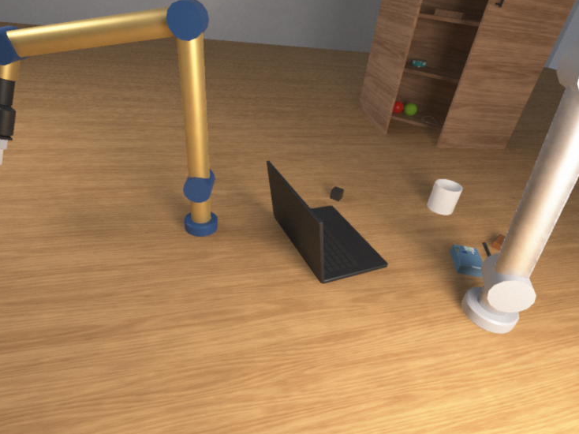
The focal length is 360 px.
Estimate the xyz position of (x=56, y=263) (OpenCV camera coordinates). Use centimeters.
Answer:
(-55.3, 11.2, 85.2)

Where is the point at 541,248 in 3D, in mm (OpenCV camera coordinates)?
(514, 65, 714)

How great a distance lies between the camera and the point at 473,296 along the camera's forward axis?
859mm

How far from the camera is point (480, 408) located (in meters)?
0.657

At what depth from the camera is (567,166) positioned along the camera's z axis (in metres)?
0.615

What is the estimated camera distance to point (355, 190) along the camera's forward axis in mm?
1319

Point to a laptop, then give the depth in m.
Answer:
[308,234], 0.853 m

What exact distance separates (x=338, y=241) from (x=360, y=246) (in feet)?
0.204

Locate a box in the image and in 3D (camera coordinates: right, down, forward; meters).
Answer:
[466, 260], at (0.496, 0.123, 0.985)

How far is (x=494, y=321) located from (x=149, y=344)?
0.747 metres

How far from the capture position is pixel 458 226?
3.889ft

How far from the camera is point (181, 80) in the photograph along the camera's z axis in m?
0.786

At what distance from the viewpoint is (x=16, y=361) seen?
2.109ft

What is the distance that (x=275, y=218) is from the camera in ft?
3.612

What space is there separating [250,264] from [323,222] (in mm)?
295

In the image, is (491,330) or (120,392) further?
(491,330)

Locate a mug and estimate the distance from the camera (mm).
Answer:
(444, 197), 1208 mm

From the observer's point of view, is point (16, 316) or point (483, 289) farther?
point (483, 289)

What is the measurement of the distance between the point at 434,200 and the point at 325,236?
0.464 m
